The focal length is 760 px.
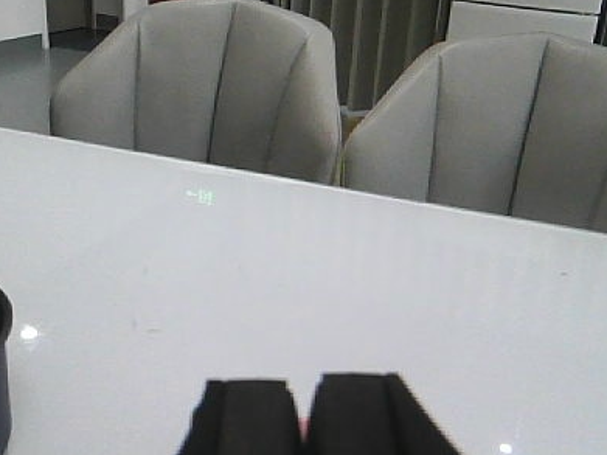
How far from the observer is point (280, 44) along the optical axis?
1218 millimetres

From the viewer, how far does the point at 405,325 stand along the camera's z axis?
0.64m

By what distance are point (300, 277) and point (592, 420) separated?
0.911ft

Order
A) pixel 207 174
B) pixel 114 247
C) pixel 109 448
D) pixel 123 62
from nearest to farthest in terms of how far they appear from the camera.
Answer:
1. pixel 109 448
2. pixel 114 247
3. pixel 207 174
4. pixel 123 62

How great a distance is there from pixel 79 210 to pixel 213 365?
1.078 ft

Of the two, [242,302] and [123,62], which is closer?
[242,302]

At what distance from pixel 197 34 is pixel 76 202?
1.704ft

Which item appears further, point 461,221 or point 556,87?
point 556,87

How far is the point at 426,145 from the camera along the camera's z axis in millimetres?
1155

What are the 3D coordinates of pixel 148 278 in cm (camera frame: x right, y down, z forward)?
(-14.0, 4.6, 68.5)

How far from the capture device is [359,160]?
3.655 feet

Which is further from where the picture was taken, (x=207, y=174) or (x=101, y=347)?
(x=207, y=174)

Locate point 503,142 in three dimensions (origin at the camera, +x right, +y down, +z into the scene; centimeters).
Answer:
(30.0, -12.8, 115.4)

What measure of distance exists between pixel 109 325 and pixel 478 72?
2.472 ft

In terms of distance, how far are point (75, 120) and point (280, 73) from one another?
335 millimetres

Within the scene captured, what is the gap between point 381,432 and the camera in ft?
0.35

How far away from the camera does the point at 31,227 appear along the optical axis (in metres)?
0.77

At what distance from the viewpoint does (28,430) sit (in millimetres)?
479

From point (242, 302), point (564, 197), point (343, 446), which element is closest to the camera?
point (343, 446)

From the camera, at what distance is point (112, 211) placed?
819 mm

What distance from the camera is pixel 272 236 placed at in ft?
2.59

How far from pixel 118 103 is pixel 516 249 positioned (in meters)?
0.72

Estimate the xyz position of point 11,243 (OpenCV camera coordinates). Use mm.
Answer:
(-281, 15, 732)
